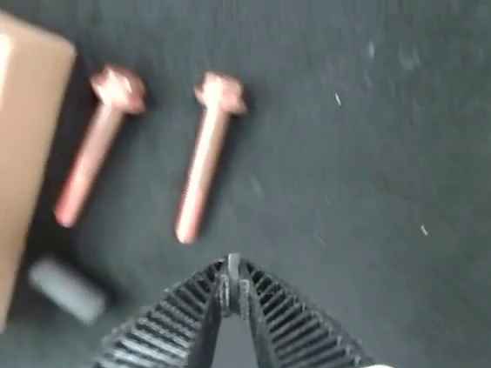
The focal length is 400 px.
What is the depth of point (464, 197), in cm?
16.3
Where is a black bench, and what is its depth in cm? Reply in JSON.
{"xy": [392, 130], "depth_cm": 15.8}
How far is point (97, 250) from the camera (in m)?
0.183
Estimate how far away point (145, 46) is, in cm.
15.3
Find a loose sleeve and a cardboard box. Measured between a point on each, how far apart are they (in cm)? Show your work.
Loose sleeve: at (66, 290), depth ≈ 18.3 cm
Cardboard box: at (22, 148), depth ≈ 15.9 cm
Offset across the image ≈ 6.2 cm
Depth offset = 18.3 - 15.9 = 2.4 cm
Distance = sqrt(offset across the image^2 + depth offset^2) = sqrt(6.2^2 + 2.4^2) = 6.6 cm
